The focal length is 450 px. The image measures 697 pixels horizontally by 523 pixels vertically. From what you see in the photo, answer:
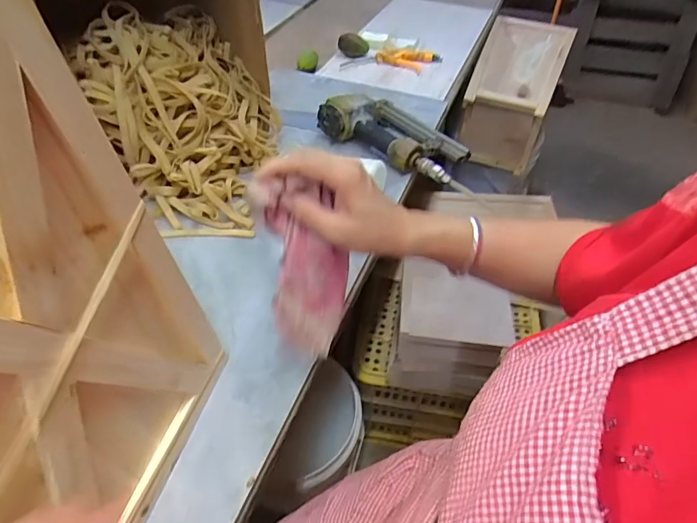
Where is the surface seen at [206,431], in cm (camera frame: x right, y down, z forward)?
(-13.9, 16.8, 45.2)

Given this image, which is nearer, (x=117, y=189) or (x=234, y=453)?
(x=117, y=189)

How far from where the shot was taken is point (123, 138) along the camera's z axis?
2.178 ft

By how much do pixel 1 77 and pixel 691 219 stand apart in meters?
0.373

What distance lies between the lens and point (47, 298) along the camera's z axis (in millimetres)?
274

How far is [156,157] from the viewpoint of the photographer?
2.140ft

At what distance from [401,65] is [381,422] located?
2.725 ft

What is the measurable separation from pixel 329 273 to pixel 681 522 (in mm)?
311

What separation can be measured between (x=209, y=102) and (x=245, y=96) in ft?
0.317

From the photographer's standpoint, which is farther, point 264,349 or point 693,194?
point 264,349

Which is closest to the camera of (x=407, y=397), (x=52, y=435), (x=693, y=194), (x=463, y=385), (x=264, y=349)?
(x=693, y=194)

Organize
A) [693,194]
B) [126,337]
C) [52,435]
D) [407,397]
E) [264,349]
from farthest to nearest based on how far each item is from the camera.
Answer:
1. [407,397]
2. [264,349]
3. [126,337]
4. [52,435]
5. [693,194]

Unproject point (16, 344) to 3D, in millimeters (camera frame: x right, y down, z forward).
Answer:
(-181, 45, 255)

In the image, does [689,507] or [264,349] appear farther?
[264,349]

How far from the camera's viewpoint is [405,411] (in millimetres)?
1002

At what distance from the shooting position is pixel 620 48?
209.1 centimetres

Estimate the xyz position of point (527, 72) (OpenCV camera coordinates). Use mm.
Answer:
(483, -508, 1197)

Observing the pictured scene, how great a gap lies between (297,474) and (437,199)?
0.797 m

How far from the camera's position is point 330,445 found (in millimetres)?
769

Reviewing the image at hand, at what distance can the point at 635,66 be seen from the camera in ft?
6.866

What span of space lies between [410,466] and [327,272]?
231 mm

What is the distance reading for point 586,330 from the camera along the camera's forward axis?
0.246 meters

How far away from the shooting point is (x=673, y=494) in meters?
0.172
